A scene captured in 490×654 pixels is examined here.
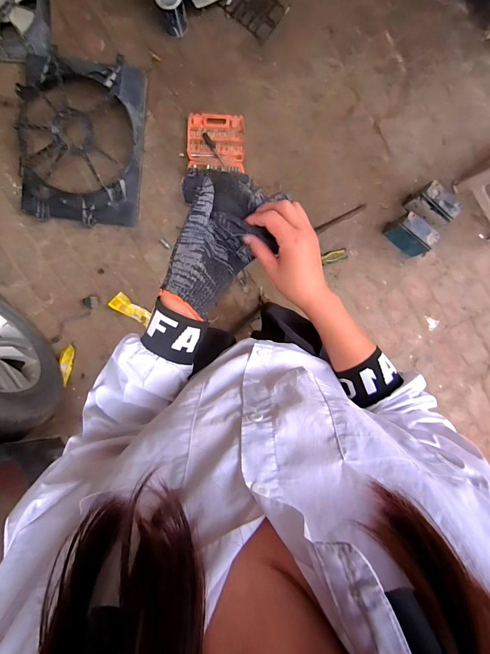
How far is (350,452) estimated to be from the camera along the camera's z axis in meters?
0.243

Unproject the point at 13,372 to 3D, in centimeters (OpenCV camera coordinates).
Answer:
(-81.8, 16.3, 112.4)

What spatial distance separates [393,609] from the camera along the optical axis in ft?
0.446

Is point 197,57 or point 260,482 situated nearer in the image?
point 260,482

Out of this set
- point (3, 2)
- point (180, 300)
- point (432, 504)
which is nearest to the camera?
point (432, 504)

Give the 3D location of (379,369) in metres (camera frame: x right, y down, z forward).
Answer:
(0.176, 0.057, 0.410)

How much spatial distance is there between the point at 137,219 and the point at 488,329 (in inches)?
67.58

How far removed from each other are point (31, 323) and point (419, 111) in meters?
1.955

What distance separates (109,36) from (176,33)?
28.0cm

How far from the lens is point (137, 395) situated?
37.5cm

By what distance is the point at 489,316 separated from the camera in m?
1.503

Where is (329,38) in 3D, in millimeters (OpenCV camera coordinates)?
(362, -1228, 1413)

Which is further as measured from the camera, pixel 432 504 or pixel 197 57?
pixel 197 57

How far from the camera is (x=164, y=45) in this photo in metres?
1.403

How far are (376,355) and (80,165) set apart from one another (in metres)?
1.435

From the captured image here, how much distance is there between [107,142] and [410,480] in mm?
1630

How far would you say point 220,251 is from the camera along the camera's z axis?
0.411 meters

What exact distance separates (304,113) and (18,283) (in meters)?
1.487

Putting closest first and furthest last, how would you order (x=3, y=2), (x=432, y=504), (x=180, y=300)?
(x=432, y=504) < (x=180, y=300) < (x=3, y=2)

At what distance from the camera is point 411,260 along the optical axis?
148.8 cm

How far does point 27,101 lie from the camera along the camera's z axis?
133.5 centimetres

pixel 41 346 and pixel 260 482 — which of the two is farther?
pixel 41 346

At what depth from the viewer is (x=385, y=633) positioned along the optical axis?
135 mm
